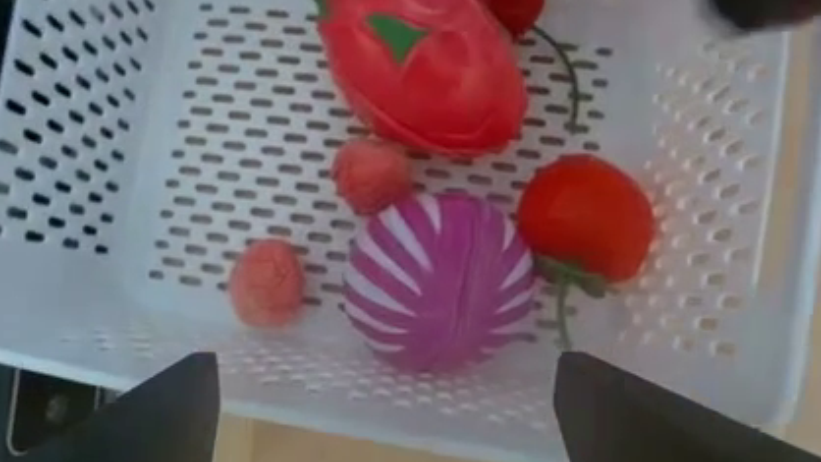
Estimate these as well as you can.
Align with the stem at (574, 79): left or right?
right
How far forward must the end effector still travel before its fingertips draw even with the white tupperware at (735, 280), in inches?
1.8 in
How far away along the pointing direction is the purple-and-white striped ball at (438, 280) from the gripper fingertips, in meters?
0.063 m
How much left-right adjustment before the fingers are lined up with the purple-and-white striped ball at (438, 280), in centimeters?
right 1.7 cm
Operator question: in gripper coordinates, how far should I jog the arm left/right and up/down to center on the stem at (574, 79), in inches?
right 2.8 in and up 1.5 in
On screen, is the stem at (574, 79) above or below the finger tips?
above
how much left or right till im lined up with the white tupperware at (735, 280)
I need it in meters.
right 0.086 m
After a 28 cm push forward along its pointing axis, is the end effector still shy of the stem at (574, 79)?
no
